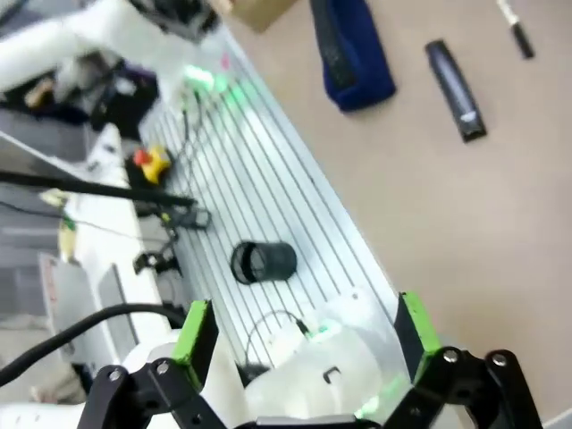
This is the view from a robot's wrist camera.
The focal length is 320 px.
Operator: which one closer to camera, the black cylinder at (x=262, y=260) or the navy case at (x=352, y=49)?
Robot: the navy case
Operator: The surface at (x=75, y=225) is less than 300 cm from camera, true? Yes or no?
Robot: yes
Operator: Distance from the navy case at (x=352, y=49) to the black cylinder at (x=262, y=260), in cm? Roughly is fine.
Robot: 37 cm
Operator: Report the depth value at the surface at (x=207, y=241). In cm, please. Roughly is fine.
Robot: 77 cm
Operator: What is the true 3D distance from the surface at (x=207, y=241) to the surface at (x=464, y=71), in cm? Roughly is fine.
Robot: 64 cm
